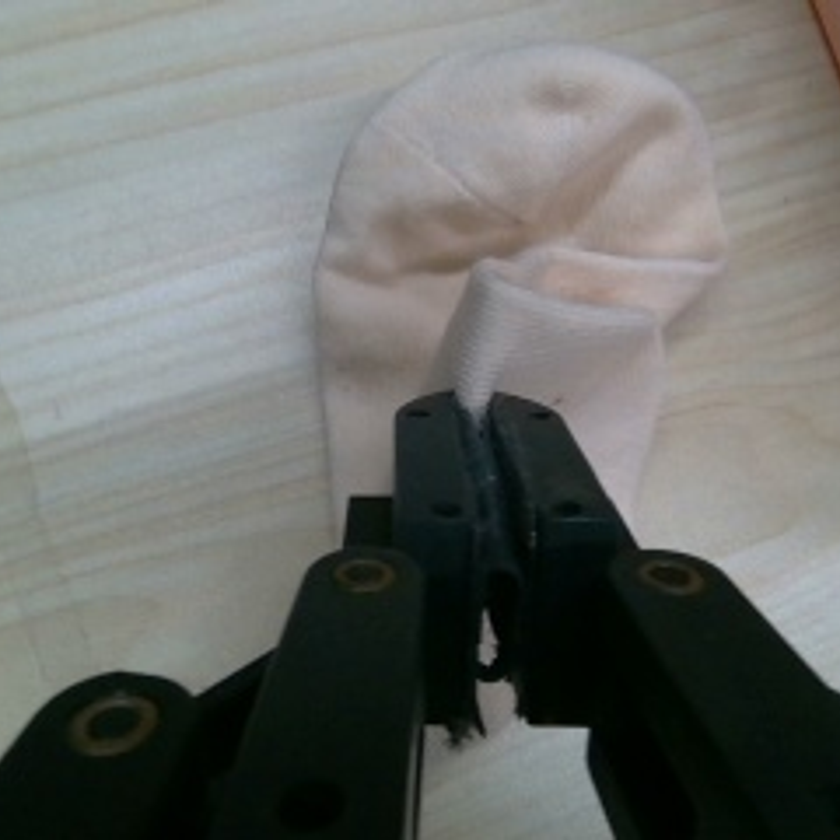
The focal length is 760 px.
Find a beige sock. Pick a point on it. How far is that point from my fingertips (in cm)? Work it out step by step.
Where the fingertips would meet: pixel (474, 463), depth ~ 11.2 cm
Beige sock: pixel (526, 232), depth ~ 14.1 cm
Ahead = object depth - fingertip depth = 14.1 - 11.2 = 2.9 cm
Right of the fingertips ~ 1.2 cm
Down from the fingertips ~ -4.1 cm
Distance = sqrt(ahead**2 + right**2 + down**2) = sqrt(2.9**2 + 1.2**2 + (-4.1)**2) = 5.2 cm
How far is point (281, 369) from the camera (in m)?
0.148
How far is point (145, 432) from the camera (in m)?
0.144
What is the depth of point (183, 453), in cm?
14.4
